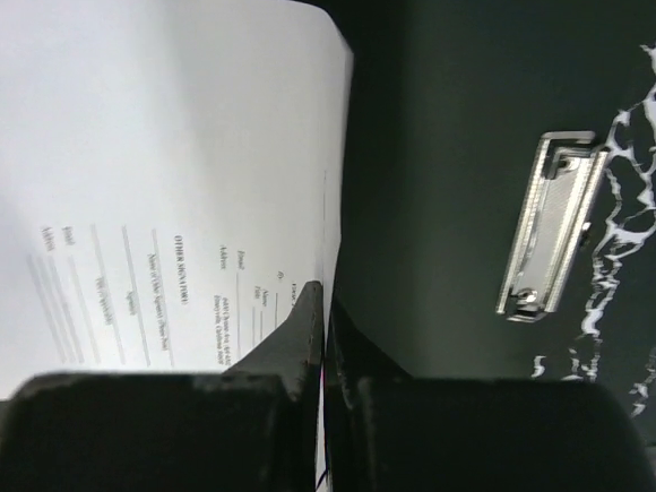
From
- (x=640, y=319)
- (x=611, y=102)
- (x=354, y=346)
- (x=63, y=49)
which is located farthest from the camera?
(x=640, y=319)

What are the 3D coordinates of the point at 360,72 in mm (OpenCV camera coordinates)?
(12, -64, 163)

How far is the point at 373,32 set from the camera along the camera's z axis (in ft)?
0.512

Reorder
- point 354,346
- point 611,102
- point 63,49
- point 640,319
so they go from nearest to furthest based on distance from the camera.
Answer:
point 354,346 < point 63,49 < point 611,102 < point 640,319

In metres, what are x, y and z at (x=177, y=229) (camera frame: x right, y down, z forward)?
(-0.066, -0.007, 0.194)

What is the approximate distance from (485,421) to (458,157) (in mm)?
167

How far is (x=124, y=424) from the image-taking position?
32 millimetres

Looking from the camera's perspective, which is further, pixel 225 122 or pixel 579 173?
pixel 579 173

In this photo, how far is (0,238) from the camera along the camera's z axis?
19.0 centimetres

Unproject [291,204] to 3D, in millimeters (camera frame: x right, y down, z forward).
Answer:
(-16, -18, 191)

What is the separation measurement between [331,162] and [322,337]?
0.323ft

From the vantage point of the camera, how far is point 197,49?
15.5 cm

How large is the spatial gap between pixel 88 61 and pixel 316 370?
141mm

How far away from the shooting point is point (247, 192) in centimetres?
18.6

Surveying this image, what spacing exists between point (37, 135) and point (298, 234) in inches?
4.30

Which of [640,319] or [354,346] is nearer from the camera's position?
[354,346]

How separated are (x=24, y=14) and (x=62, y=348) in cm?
15.9

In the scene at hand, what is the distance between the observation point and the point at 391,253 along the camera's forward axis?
0.209 meters

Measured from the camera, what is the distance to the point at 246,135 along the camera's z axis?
17.3 cm

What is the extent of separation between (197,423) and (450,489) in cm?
1.8

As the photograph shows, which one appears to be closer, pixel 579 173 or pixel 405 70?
pixel 405 70

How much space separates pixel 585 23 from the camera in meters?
0.159

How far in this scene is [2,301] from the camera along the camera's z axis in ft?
0.685
